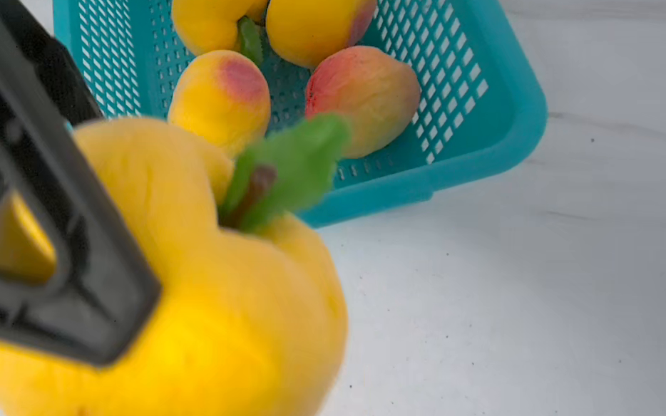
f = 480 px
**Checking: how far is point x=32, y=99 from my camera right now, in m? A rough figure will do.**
0.06 metres.

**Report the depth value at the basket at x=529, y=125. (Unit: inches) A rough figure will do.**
11 inches.

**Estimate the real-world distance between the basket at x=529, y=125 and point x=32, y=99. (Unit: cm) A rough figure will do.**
25 centimetres.

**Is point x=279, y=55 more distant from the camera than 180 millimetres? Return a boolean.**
True

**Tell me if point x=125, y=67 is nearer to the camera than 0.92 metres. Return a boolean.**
True

